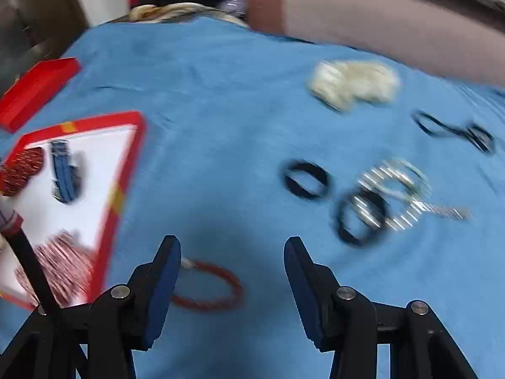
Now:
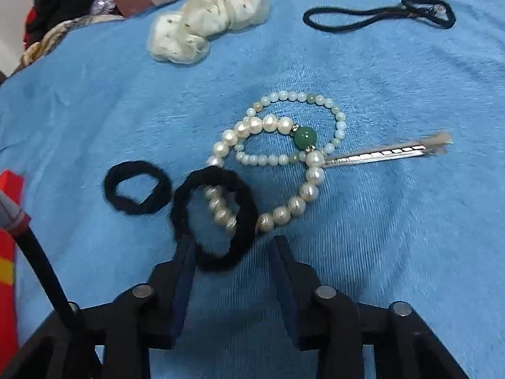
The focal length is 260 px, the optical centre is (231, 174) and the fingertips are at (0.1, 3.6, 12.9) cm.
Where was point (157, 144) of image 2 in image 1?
[319, 158]
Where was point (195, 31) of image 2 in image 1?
[350, 92]
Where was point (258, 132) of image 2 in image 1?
[392, 178]
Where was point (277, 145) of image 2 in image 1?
[400, 189]
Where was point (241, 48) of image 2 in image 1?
[375, 118]
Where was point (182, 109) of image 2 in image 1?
[336, 141]
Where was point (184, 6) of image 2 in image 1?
[344, 67]
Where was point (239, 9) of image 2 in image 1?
[383, 93]
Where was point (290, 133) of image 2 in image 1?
[408, 185]
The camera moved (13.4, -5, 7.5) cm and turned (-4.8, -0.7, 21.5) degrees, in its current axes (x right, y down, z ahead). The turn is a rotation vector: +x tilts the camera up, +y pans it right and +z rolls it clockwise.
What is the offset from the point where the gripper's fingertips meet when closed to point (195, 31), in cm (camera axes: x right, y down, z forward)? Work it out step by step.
Match in image 1: (350, 92)
Lens distortion: too large to triangulate
Depth by eye ≈ 20.5 cm
Right of the camera ≈ -3.3 cm
Down from the camera ≈ -12.7 cm
From the fingertips = (right, down, depth) − fingertips = (-3.3, -12.7, 20.5) − (0.1, 3.6, 12.9) = (-3.4, -16.3, 7.6) cm
Between the fingers? no
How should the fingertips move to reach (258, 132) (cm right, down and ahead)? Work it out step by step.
Match in image 1: (392, 178)
Lens distortion: too large to triangulate
Depth by eye ≈ 14.6 cm
Right of the camera = (x − centre x) × depth ÷ focal length = (258 − 231) × 14.6 ÷ 260 = 1.5 cm
Down from the camera = (y − centre y) × depth ÷ focal length = (132 − 174) × 14.6 ÷ 260 = -2.4 cm
From the fingertips = (right, down, depth) − fingertips = (1.5, -2.4, 14.6) − (0.1, 3.6, 12.9) = (1.4, -6.0, 1.7) cm
Between the fingers? no
